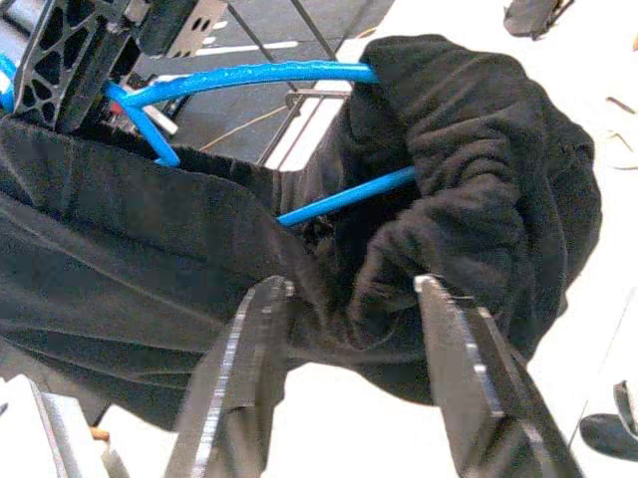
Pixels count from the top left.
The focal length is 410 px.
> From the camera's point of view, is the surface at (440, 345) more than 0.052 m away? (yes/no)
yes
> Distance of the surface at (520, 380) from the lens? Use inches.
2.8 in
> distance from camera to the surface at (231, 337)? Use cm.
7.9 cm
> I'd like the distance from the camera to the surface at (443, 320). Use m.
0.093 m
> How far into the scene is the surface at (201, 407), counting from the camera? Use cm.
6.7 cm
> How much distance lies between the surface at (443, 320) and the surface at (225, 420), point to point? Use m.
0.052 m
